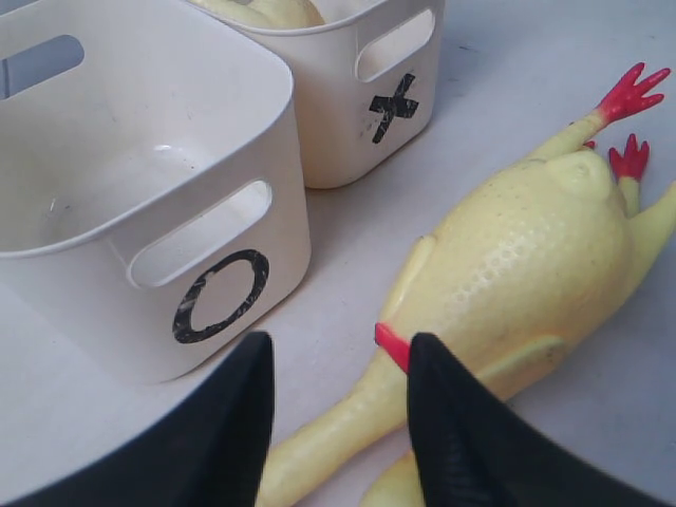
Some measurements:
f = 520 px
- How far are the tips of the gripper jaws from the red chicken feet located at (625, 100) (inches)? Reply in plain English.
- I estimate 10.4 inches.
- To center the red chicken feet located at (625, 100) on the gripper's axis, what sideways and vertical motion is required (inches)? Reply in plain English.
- Move 6.4 inches to the right and 1.4 inches up.
